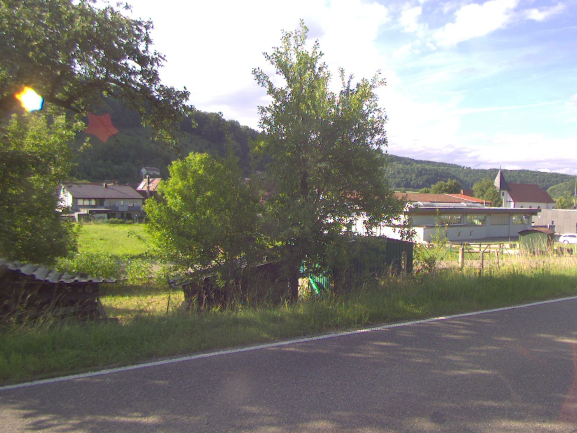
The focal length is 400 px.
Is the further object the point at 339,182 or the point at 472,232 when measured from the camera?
the point at 472,232

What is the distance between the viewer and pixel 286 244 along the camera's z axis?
8040 millimetres

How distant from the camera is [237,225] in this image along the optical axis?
7.65m

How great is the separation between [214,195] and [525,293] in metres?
6.46

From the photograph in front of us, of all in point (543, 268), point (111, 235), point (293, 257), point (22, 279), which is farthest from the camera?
point (111, 235)

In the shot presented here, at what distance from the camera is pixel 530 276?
9052 millimetres

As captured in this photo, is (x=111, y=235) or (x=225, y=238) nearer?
(x=225, y=238)

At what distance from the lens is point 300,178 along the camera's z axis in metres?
8.39

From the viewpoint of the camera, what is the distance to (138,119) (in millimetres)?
10184

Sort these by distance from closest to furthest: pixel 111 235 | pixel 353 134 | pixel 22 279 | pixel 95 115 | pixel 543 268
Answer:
1. pixel 22 279
2. pixel 353 134
3. pixel 95 115
4. pixel 543 268
5. pixel 111 235

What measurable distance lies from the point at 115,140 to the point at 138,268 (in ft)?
24.3

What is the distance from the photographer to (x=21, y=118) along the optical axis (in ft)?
31.6

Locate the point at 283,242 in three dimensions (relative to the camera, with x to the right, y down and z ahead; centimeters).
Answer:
(-11, 52, 849)

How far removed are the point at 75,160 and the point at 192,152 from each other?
2758cm

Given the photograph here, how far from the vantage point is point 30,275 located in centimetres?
646

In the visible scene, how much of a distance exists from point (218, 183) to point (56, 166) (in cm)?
456

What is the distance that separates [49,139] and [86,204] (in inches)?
2935

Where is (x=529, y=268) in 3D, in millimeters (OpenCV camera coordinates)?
(6084, 1265, 10187)

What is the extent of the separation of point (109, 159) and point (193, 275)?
340cm

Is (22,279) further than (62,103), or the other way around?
(62,103)

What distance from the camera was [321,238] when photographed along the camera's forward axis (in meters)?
8.20

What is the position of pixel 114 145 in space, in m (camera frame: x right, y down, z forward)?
(-3.92, -1.53, 9.17)

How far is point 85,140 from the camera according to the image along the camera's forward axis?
11.0 m
